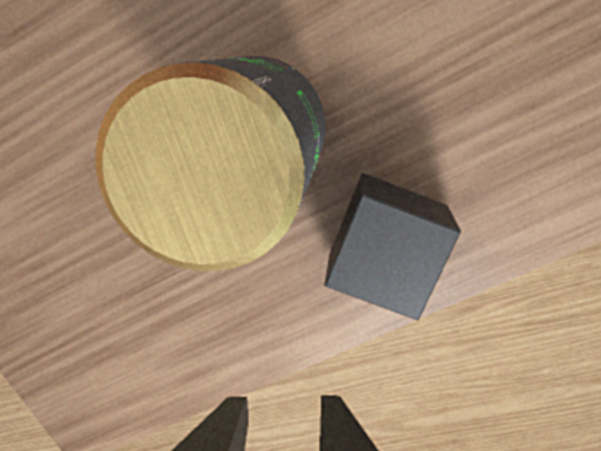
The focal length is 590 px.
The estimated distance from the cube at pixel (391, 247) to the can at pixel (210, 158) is 10.9cm.
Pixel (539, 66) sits 28.0cm from the camera.
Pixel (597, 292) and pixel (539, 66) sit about 109.2cm from each other.
